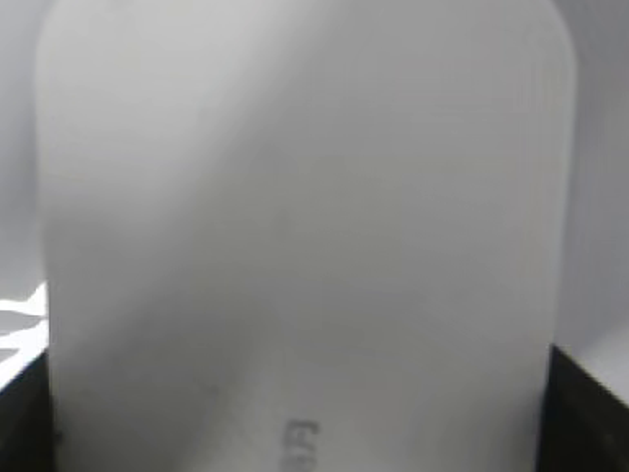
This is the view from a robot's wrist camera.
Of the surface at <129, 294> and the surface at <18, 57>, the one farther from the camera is the surface at <18, 57>.
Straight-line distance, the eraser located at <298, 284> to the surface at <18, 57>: 6.9 cm.
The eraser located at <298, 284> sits 9.6 cm from the camera.
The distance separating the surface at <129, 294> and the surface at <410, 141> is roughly 3.8 cm.
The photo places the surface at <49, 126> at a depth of 9.2 cm.
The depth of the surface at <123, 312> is 9.7 cm.
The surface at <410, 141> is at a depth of 9.2 cm.
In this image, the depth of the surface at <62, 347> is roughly 9.8 cm.
